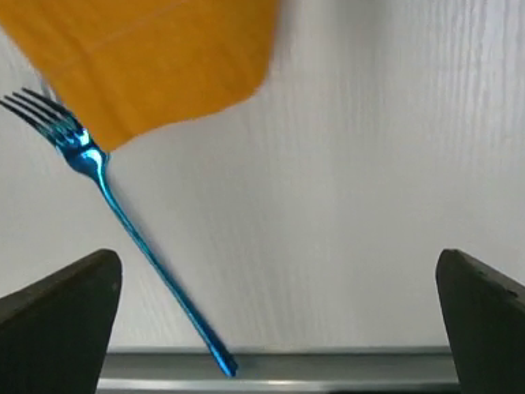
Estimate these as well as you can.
Which way should I slide the picture under the crop box to centre the blue fork @ (37, 109), right or left?
A. right B. left
Answer:
A
To line up the gripper with the blue fork @ (37, 109), which way, right or left, should the gripper be moved in the camera's view?
A. left B. right
Answer:
A
